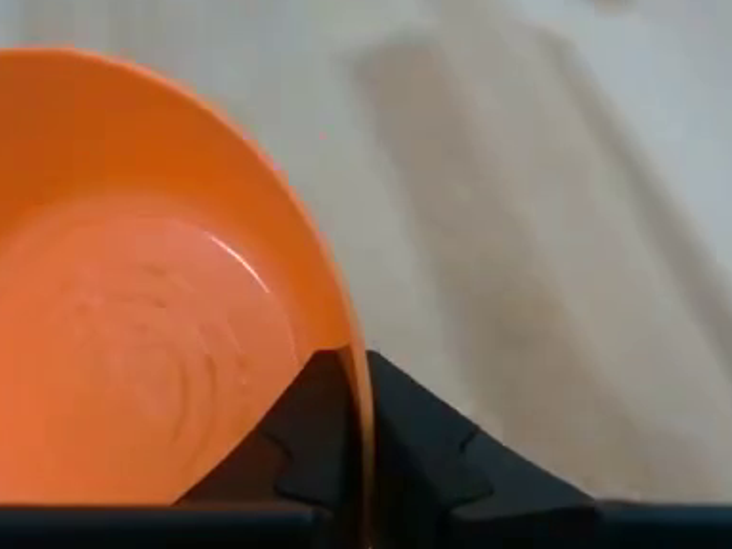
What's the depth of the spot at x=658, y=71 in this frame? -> 28.3 centimeters
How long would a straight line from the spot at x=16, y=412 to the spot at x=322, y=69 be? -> 21.6 centimeters
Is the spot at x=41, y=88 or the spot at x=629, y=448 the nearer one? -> The spot at x=41, y=88
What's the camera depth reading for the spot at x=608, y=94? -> 28.1 centimeters
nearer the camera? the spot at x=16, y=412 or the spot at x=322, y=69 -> The spot at x=16, y=412
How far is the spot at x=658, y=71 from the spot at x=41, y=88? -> 26.0 centimeters
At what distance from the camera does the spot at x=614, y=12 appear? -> 29.3 centimeters
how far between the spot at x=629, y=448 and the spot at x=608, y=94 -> 14.8 centimeters
